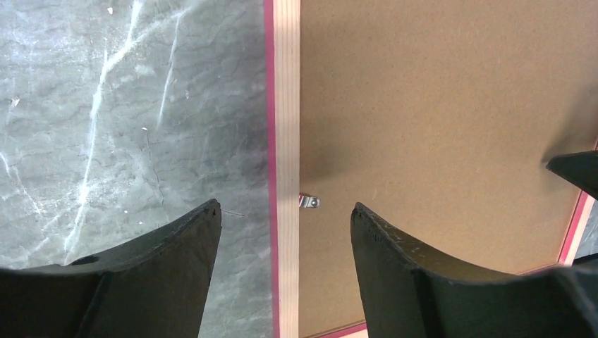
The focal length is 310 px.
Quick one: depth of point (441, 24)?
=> 20.1 centimeters
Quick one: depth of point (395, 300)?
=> 8.1 centimeters
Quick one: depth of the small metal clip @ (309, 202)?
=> 21.3 centimeters
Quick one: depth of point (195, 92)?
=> 16.7 centimeters
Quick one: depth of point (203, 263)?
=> 12.1 centimeters
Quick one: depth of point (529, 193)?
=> 28.3 centimeters
